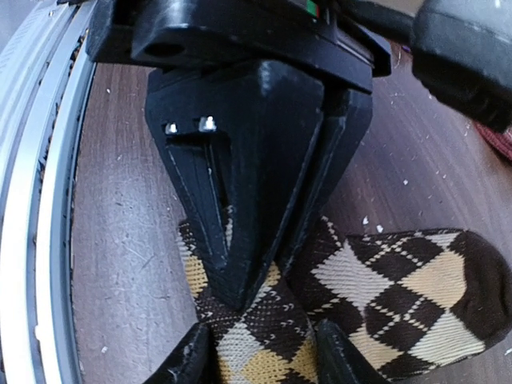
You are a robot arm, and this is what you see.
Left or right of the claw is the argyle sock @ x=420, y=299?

right

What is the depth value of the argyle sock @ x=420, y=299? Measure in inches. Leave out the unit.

4.5

